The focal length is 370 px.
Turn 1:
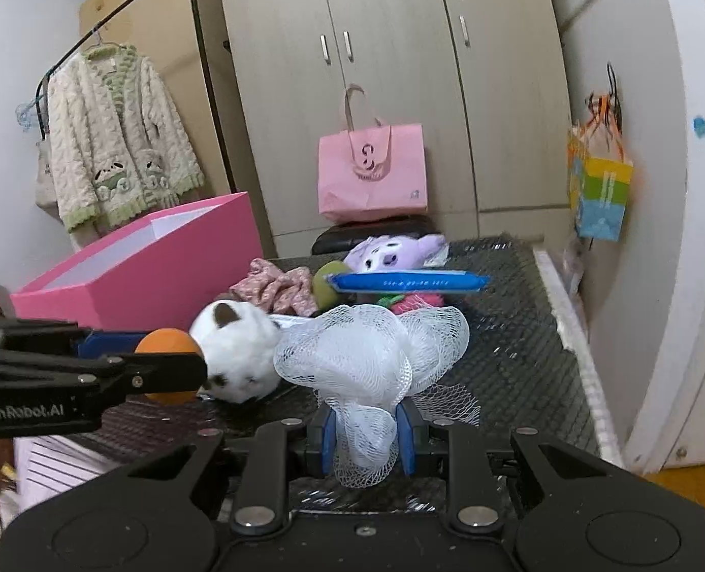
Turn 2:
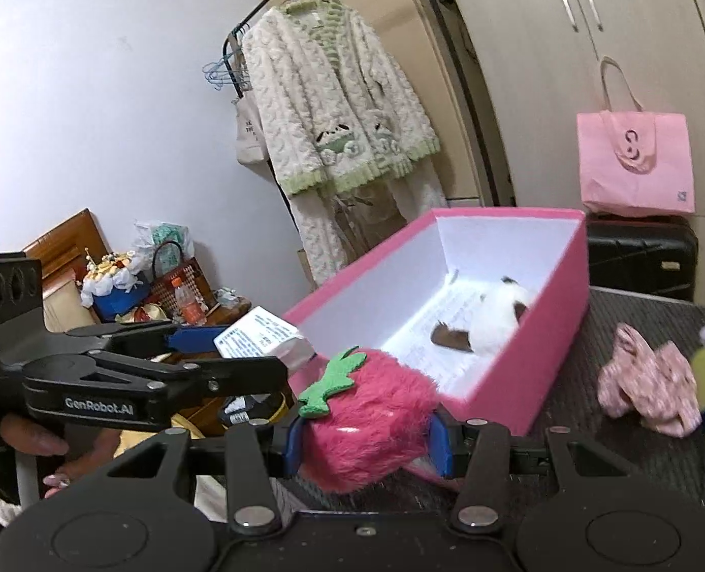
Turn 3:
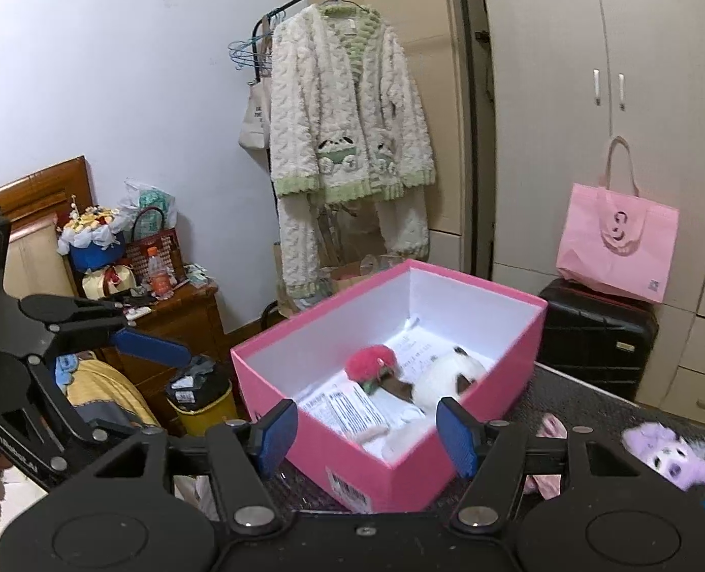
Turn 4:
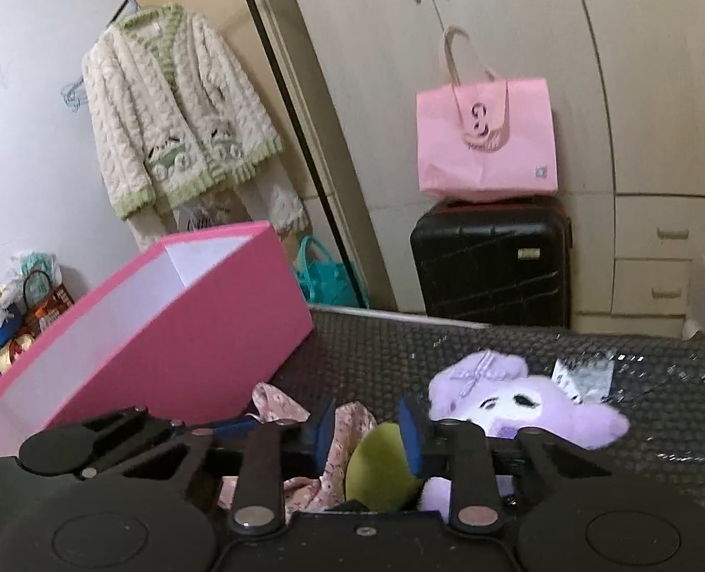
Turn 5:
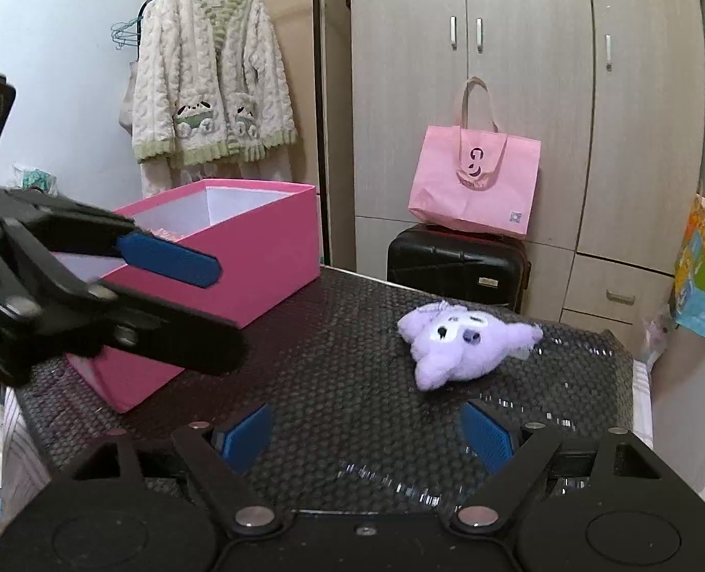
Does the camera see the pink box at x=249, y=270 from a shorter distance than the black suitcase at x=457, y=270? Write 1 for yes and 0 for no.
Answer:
1
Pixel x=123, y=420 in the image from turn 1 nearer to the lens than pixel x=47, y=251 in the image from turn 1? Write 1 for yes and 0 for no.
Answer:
1
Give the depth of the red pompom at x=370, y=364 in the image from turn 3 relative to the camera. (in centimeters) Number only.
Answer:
42
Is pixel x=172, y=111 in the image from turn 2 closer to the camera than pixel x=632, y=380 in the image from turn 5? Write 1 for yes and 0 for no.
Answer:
0
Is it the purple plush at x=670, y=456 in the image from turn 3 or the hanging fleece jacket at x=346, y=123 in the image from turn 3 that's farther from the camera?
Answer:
hanging fleece jacket
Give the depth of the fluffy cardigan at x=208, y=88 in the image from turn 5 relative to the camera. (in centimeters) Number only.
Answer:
97
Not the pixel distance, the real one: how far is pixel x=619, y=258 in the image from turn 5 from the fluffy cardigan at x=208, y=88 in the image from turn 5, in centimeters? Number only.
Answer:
129
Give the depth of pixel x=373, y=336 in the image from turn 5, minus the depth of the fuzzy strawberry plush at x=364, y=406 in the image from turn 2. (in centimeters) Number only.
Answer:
22
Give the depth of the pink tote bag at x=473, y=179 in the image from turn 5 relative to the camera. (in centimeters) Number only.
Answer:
89
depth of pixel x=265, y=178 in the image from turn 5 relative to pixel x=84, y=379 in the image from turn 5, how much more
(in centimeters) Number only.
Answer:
105
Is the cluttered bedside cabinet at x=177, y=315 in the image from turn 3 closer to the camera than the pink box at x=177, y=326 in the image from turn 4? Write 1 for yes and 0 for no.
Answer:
0
